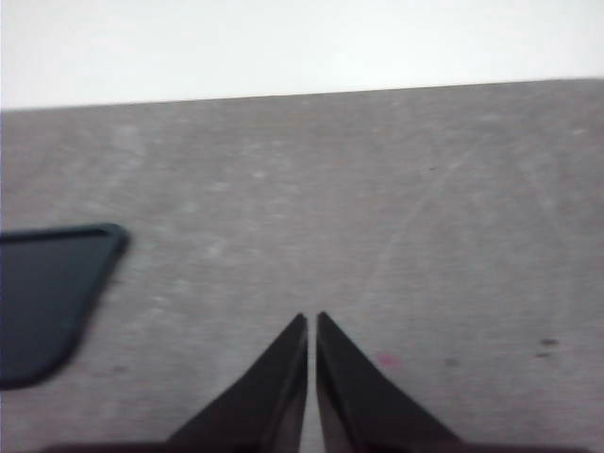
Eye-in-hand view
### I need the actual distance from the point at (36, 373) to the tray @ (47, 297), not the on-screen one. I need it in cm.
7.2 cm

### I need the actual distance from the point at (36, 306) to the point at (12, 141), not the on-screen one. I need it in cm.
38.6 cm

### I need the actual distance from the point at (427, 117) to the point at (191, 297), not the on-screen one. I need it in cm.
41.3 cm

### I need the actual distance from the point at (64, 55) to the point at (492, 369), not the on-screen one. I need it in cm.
70.8 cm

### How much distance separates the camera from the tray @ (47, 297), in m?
0.306 m

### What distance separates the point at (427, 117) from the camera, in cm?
57.4 cm

